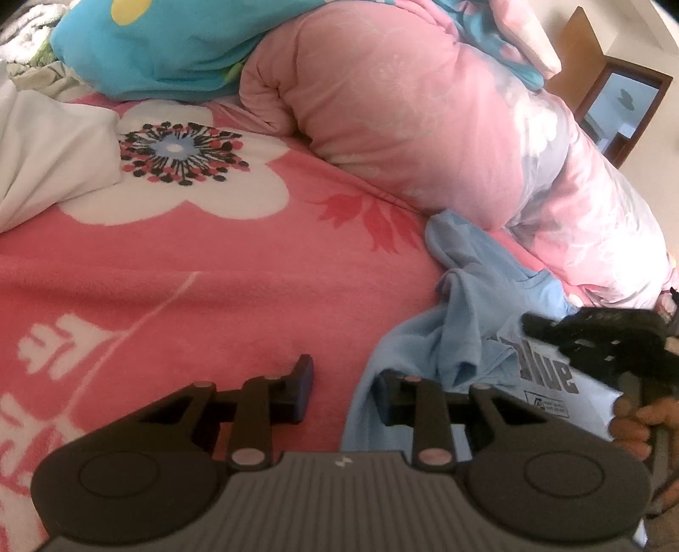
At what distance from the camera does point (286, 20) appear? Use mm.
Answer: 215mm
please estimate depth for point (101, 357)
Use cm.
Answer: 10.5cm
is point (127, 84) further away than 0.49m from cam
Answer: no
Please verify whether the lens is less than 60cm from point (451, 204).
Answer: yes
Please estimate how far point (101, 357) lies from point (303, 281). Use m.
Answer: 0.124m
